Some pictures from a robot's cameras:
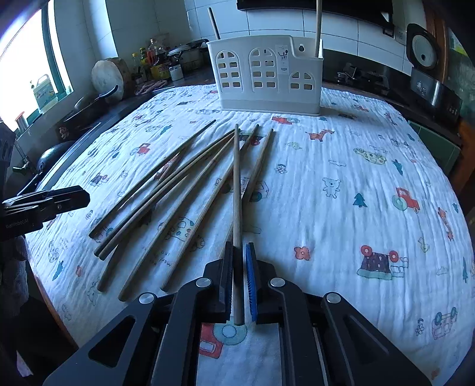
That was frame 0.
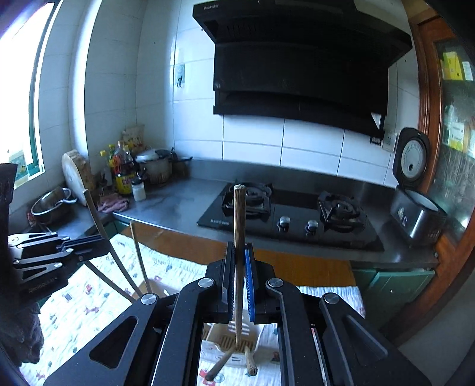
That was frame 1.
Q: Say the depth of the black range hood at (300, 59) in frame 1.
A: Approximately 607 millimetres.
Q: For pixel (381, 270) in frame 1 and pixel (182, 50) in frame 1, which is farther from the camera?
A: Pixel (182, 50) in frame 1 is further.
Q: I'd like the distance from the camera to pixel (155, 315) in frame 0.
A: Maybe 60 millimetres.
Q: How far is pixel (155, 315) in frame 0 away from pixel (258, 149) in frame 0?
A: Estimated: 199 millimetres.
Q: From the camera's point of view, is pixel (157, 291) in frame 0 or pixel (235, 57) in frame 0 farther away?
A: It's pixel (235, 57) in frame 0.
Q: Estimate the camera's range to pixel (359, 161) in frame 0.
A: About 184 millimetres from the camera.
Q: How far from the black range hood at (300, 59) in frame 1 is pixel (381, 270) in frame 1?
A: 938 millimetres or so.
